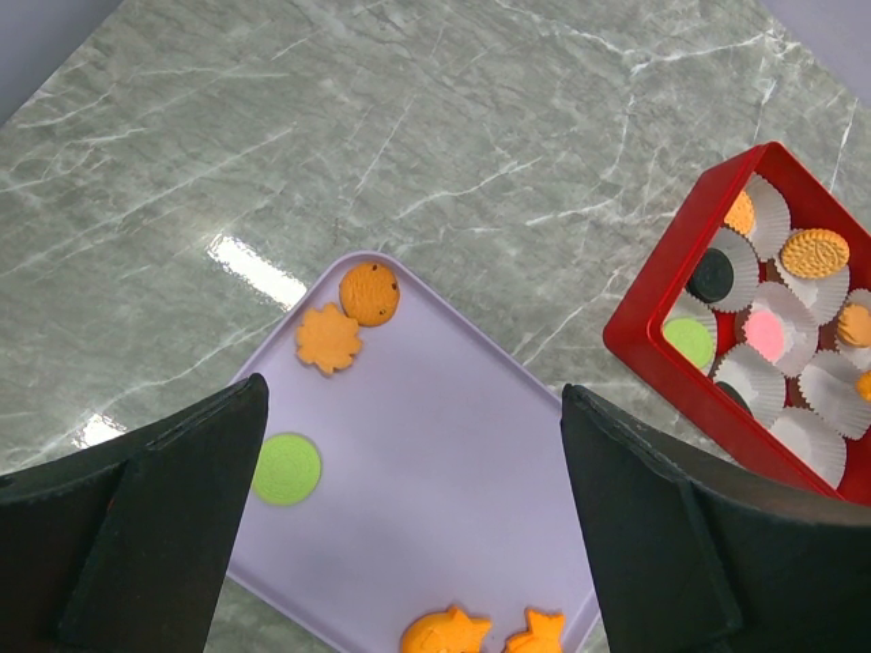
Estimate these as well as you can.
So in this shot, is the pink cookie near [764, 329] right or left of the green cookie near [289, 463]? right
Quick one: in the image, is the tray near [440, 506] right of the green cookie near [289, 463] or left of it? right
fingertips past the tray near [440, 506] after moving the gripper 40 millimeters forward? no
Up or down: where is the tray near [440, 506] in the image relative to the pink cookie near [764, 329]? down
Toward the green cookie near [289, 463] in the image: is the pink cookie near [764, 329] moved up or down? down
